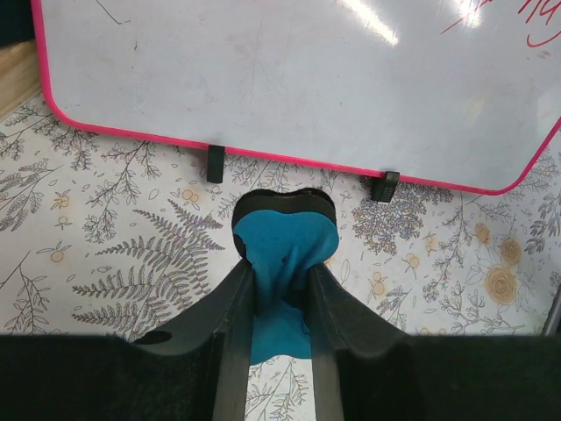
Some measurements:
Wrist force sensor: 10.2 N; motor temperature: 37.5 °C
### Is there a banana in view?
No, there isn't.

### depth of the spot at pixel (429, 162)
34.0 centimetres

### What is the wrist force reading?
10.2 N

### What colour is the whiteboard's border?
The whiteboard's border is pink.

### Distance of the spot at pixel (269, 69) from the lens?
27.6 centimetres

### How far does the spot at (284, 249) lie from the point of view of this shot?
12.7 centimetres

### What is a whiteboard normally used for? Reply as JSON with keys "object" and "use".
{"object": "whiteboard", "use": "writing and drawing with erasable markers"}

